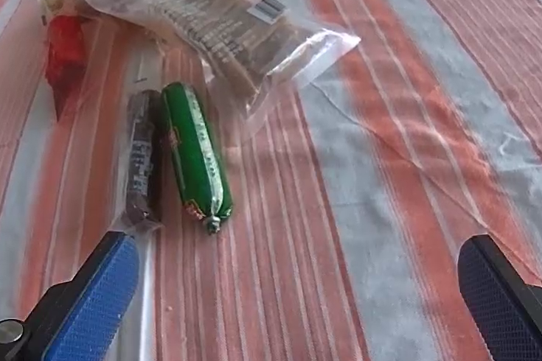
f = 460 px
Input: For a two-finger grasp, how wide is the green sausage in millimeters? No need to be exact.
Output: 24
Input: How much distance separates the camera from the green sausage in millimeters? No need to be exact.
Output: 207
